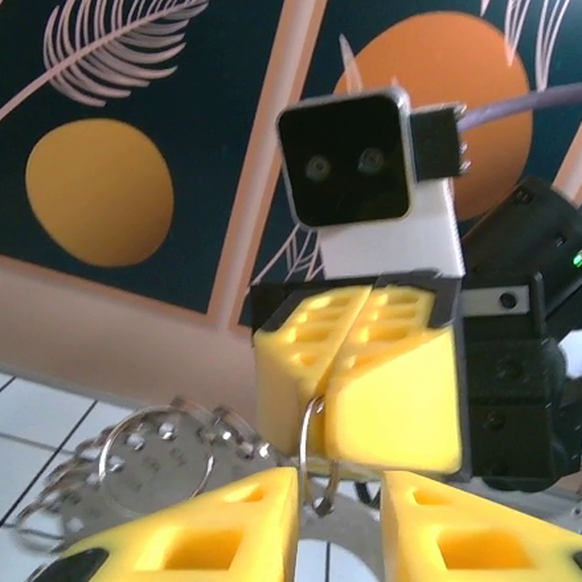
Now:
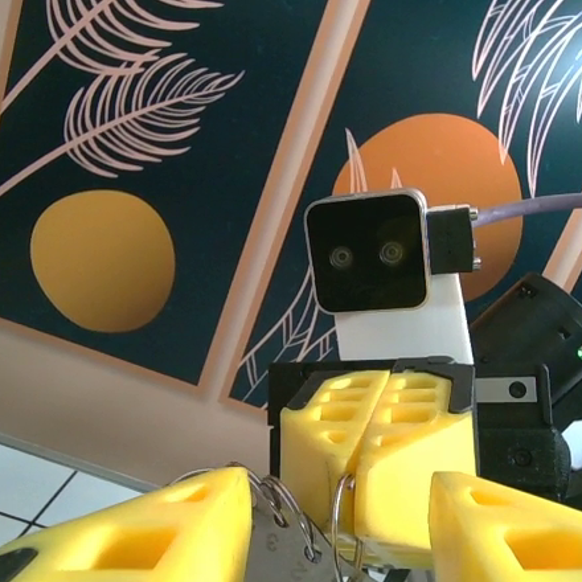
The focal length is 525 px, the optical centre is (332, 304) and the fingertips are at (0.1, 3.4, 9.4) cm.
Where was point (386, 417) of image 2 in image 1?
[363, 336]
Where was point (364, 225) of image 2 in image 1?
[341, 131]
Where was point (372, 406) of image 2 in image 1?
[348, 325]
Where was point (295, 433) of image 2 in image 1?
[268, 356]
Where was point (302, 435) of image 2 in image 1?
[274, 358]
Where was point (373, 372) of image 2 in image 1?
[354, 289]
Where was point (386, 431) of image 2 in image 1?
[361, 351]
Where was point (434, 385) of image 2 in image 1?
[416, 300]
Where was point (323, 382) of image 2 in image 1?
[301, 302]
